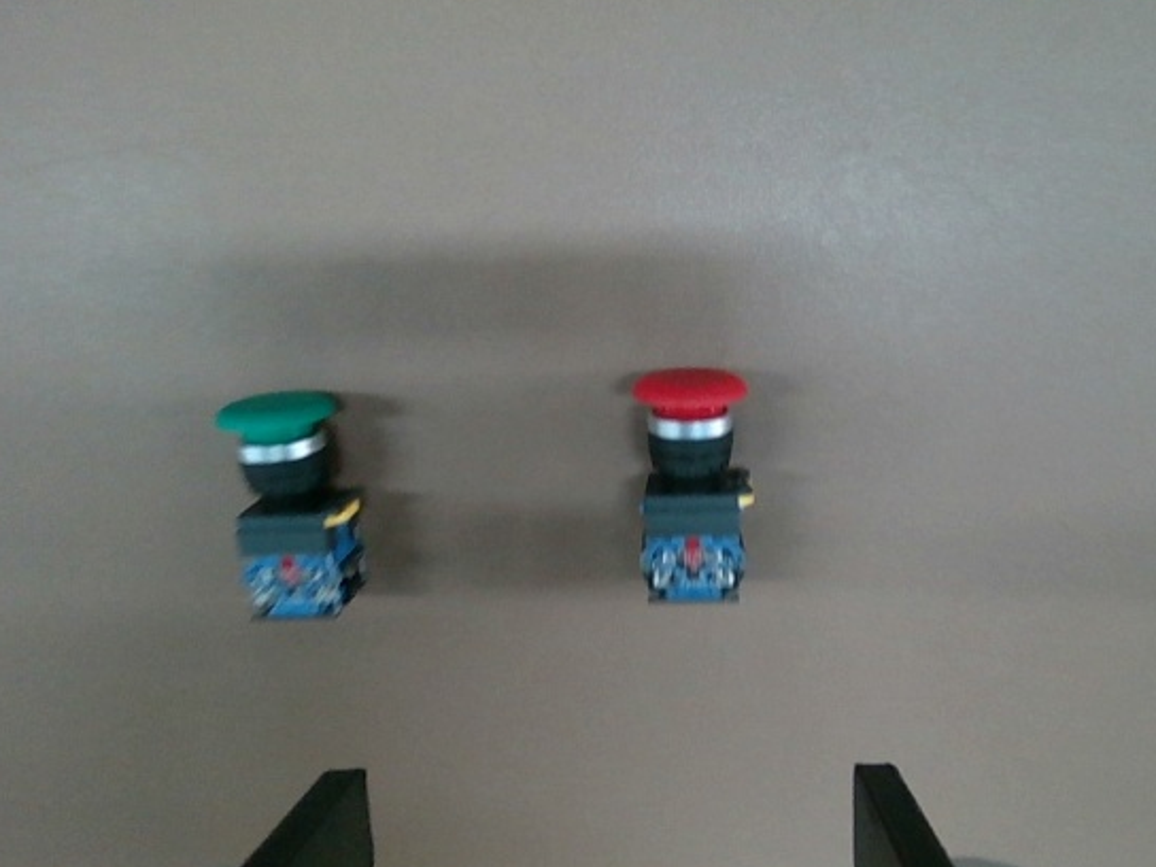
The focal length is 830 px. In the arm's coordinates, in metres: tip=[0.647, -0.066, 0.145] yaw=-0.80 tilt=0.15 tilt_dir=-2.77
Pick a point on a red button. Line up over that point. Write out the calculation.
Red button: pixel (691, 489)
Spot straight below the gripper: (652, 560)
Error right in the picture ≈ 0.014 m
Error up in the picture ≈ 0.024 m
Picture right, in the arm's axes = (cos(yaw), sin(yaw)) = (cos(-0.80), sin(-0.80)) = (0.697, -0.717)
Picture up, in the arm's axes = (-sin(yaw), cos(yaw)) = (0.717, 0.697)
Move = error right × picture right + error up × picture up = 0.014 × (0.697, -0.717) + 0.024 × (0.717, 0.697) = (0.027, 0.007) m
Target = tip + move = (0.647, -0.066) + (0.027, 0.007) = (0.674, -0.059) m
Length of the move = √(0.027² + 0.007²) = 0.028 m
Lined up to begin with (within 0.02 m)? 0.028 ≥ 0.02, so no
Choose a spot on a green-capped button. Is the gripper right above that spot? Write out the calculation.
Green-capped button: pixel (285, 502)
Spot straight below the gripper: (652, 560)
Error right in the picture ≈ -0.135 m
Error up in the picture ≈ 0.018 m
Picture right, in the arm's axes = (cos(yaw), sin(yaw)) = (cos(-0.80), sin(-0.80)) = (0.697, -0.717)
Picture up, in the arm's axes = (-sin(yaw), cos(yaw)) = (0.717, 0.697)
Move = error right × picture right + error up × picture up = -0.135 × (0.697, -0.717) + 0.018 × (0.717, 0.697) = (-0.081, 0.109) m
Target = tip + move = (0.647, -0.066) + (-0.081, 0.109) = (0.566, 0.043) m
Length of the move = √((-0.081)² + 0.109²) = 0.136 m
Lined up (within 0.02 m)? 0.136 ≥ 0.02, so no
